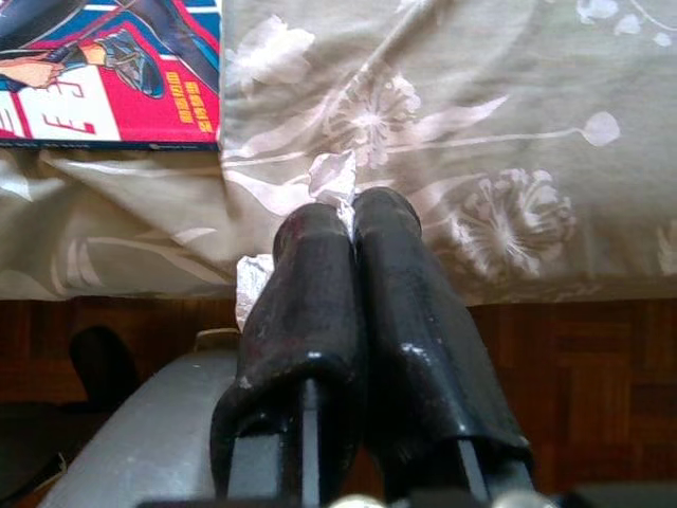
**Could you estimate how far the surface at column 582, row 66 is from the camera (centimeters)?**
25.7 cm

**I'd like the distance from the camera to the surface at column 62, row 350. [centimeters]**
66.8 cm

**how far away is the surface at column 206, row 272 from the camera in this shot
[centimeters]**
26.1 cm

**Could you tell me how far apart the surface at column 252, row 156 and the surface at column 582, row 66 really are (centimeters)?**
20.7 cm

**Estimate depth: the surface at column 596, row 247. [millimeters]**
281 mm

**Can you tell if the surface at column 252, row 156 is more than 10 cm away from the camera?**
yes

